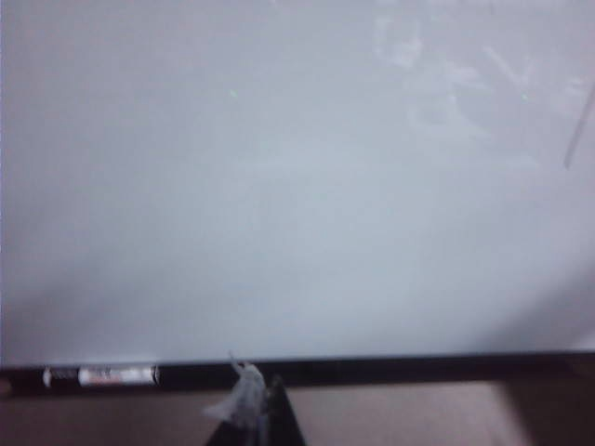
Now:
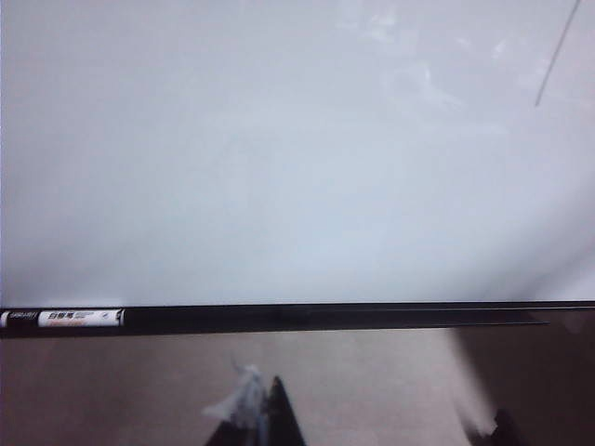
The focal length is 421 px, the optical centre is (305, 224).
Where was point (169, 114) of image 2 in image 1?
[202, 185]
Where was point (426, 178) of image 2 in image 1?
[456, 235]
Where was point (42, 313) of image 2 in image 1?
[81, 370]
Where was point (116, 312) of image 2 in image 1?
[150, 368]
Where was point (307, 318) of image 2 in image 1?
[337, 374]
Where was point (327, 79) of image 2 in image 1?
[354, 147]
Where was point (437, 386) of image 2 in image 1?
[474, 421]
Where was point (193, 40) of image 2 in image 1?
[225, 118]
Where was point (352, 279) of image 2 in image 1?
[383, 333]
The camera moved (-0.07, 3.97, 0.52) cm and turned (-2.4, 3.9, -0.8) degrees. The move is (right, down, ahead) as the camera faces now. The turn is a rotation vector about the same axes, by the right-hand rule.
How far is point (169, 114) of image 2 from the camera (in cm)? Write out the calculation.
In image 1: (202, 185)
Lens distortion: small
Corrected for the turn = (202, 185) rotated by (2.4, -3.9, 0.8) degrees = (171, 165)
Parallax in y = 165 - 114 = 51 px
Pixels from centre = 165 - 224 = -59 px
Depth = (focal length * move down - pixels from centre * move ahead) / parallax = (421 * 3.97 - (-59) * 0.52) / 51 = (1671.37 - (-30.68)) / 51 = 1702.05 / 51 = 33.4 cm
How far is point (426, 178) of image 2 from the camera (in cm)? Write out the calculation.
In image 1: (456, 235)
Lens distortion: small
Corrected for the turn = (456, 235) rotated by (2.4, -3.9, 0.8) degrees = (424, 219)
Parallax in y = 219 - 178 = 41 px
Pixels from centre = 219 - 224 = -5 px
Depth = (focal length * move down - pixels from centre * move ahead) / parallax = (421 * 3.97 - (-5) * 0.52) / 41 = (1671.37 - (-2.6)) / 41 = 1673.97 / 41 = 40.8 cm
